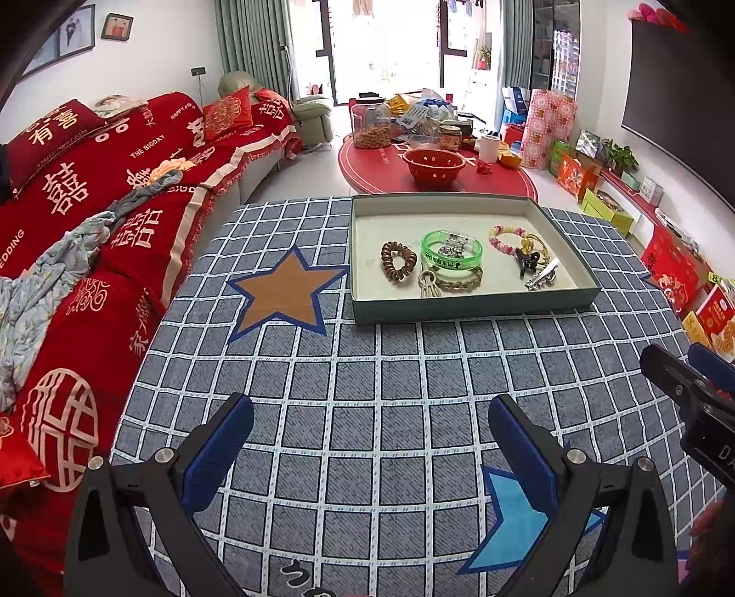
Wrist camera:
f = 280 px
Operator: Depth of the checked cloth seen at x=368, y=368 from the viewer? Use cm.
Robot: ~24.4 cm.
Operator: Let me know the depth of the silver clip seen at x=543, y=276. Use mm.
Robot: ~293 mm.
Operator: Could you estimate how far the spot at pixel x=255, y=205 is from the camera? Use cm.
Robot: ~45.6 cm.
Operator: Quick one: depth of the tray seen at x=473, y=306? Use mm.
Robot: ~258 mm.
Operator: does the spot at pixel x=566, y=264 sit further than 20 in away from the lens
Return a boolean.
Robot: False
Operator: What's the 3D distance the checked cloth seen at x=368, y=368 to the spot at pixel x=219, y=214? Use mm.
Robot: ~1172 mm.
